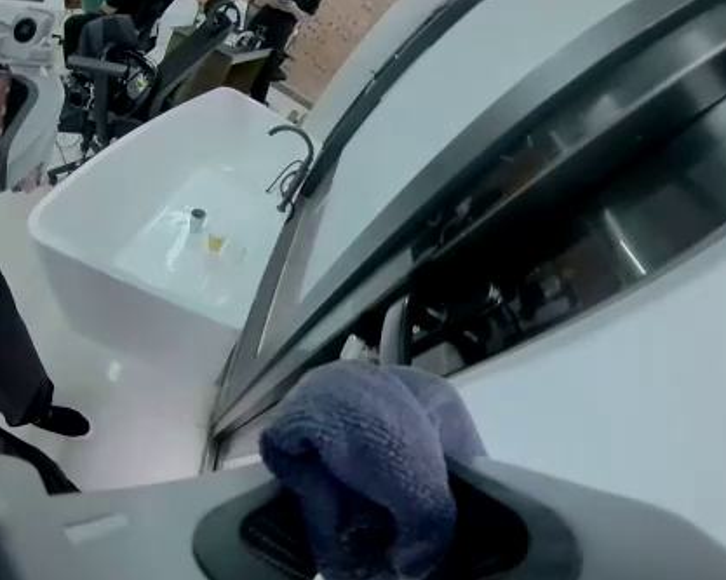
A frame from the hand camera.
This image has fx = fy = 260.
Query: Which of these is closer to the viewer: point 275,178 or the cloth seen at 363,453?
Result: Going with the cloth seen at 363,453.
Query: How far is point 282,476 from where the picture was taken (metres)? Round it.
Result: 0.07 metres or so.
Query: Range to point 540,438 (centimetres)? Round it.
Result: Maybe 12 centimetres.
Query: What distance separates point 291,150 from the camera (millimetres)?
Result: Maybe 1536 millimetres.
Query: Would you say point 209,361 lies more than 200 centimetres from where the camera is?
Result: No.
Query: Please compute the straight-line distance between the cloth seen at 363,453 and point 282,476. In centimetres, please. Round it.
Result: roughly 3 centimetres
